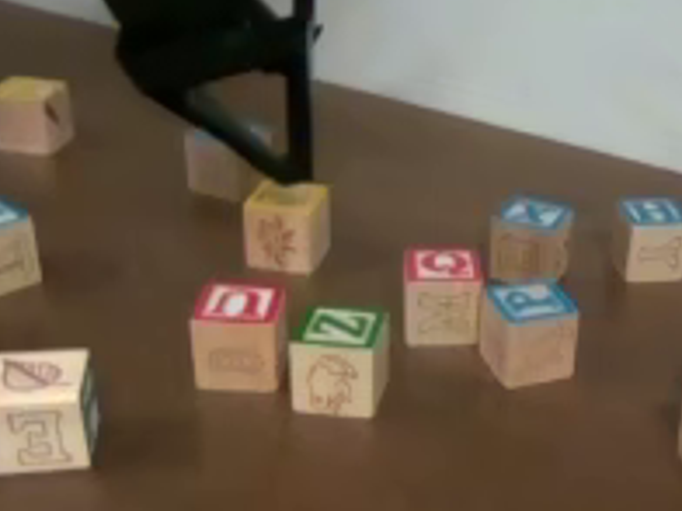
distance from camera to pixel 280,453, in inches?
The camera is 16.2 in from pixel 280,453.
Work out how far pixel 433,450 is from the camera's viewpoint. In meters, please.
I'd estimate 0.411 m.
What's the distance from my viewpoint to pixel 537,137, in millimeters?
I'd say 684 mm.
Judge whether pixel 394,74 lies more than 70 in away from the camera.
No
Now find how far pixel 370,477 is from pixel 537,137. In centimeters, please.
34.1 cm
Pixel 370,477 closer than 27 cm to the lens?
No
